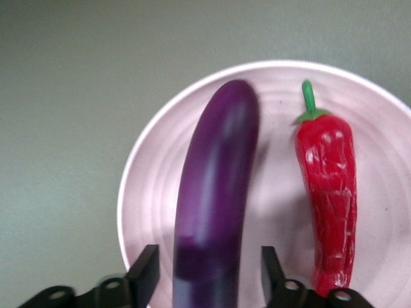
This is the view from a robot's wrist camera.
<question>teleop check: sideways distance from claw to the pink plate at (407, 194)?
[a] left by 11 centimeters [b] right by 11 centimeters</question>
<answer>[b] right by 11 centimeters</answer>
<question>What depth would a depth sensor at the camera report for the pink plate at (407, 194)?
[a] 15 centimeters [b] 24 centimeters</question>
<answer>[a] 15 centimeters</answer>
